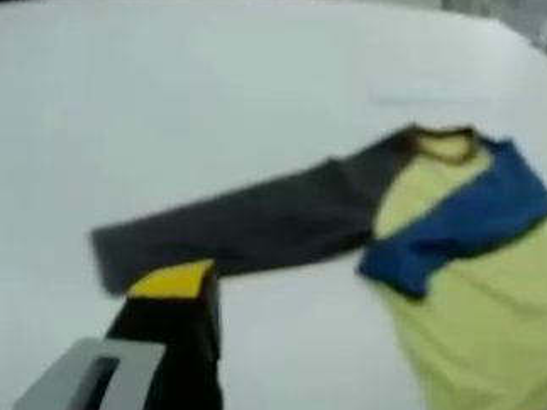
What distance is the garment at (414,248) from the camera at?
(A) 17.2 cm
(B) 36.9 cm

(B)

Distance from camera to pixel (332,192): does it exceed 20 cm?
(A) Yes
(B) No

(A)

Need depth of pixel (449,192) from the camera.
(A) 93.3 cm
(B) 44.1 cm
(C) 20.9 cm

(B)

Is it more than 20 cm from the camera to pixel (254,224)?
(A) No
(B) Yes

(B)

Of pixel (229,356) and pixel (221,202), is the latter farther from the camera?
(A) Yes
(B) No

(A)

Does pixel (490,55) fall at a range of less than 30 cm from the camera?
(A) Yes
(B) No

(B)

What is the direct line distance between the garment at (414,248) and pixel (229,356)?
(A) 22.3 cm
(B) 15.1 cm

(A)

